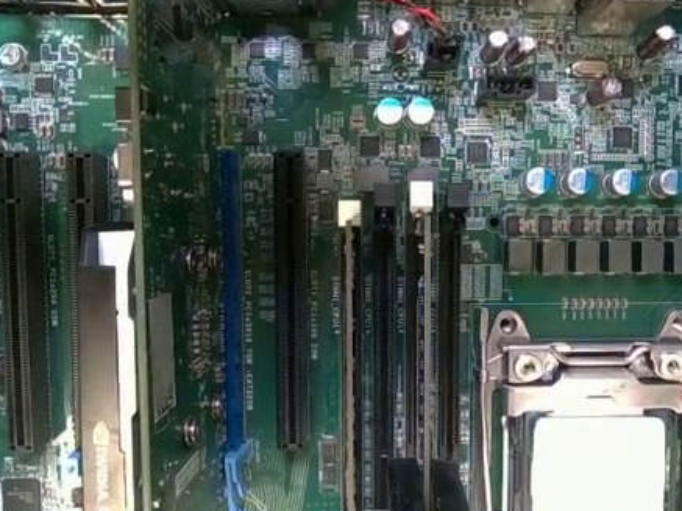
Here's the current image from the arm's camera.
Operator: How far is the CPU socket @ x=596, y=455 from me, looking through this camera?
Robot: approx. 18.4 centimetres
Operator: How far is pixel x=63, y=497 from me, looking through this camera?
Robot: approx. 19.6 centimetres
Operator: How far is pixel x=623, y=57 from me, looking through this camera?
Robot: approx. 19.0 centimetres
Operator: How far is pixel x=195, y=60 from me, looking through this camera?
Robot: approx. 15.8 centimetres
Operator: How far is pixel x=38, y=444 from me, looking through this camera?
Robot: approx. 19.0 centimetres
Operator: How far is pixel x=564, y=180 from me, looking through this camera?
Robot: approx. 18.6 centimetres
